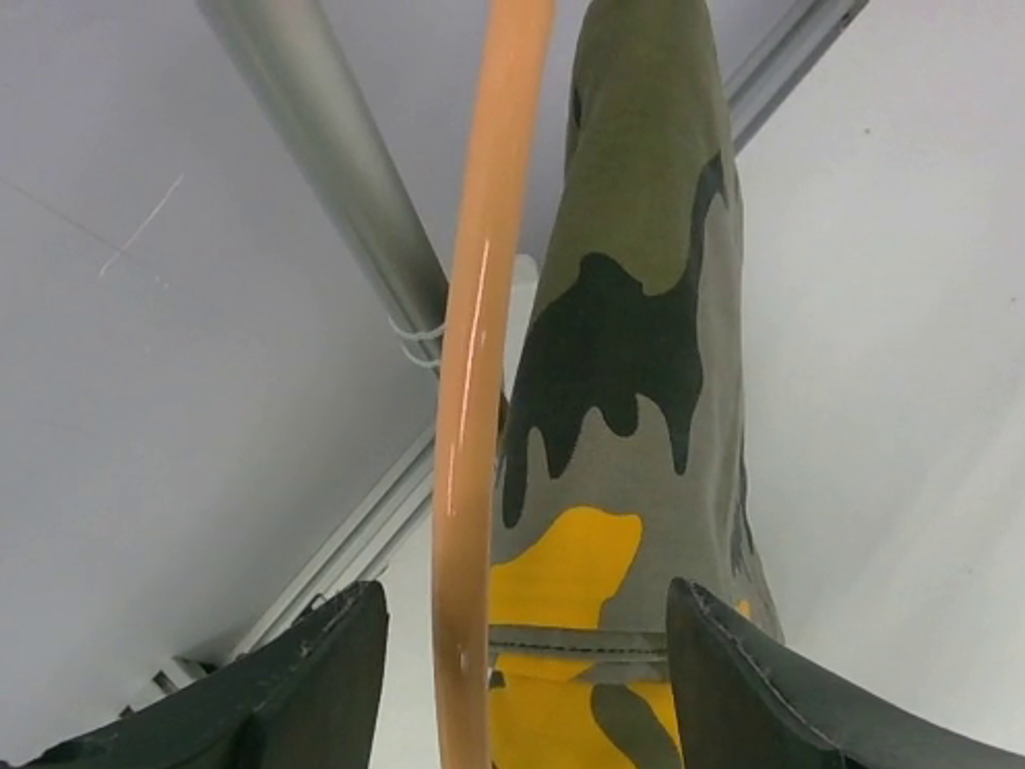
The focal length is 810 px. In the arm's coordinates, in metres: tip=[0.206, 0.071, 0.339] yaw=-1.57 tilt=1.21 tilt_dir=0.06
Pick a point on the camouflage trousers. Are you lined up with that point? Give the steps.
Camouflage trousers: at (623, 373)
Going straight down, the gripper lands at: (565, 652)
Offset right in the image ~ 0.018 m
Offset up in the image ~ 0.072 m
Image right, in the arm's axes = (cos(yaw), sin(yaw)) = (cos(-1.57), sin(-1.57)) = (0.001, -1.000)
Image up, in the arm's axes = (-sin(yaw), cos(yaw)) = (1.000, 0.001)
Move = offset right * image right + offset up * image up = 0.018 * (0.001, -1.000) + 0.072 * (1.000, 0.001) = (0.072, -0.018) m
Goal = tip + move = (0.206, 0.071) + (0.072, -0.018) = (0.278, 0.053) m
Length of the move = sqrt(0.072**2 + (-0.018)**2) = 0.074 m
Lined up (within 0.02 m)? 0.074 >= 0.02, so no
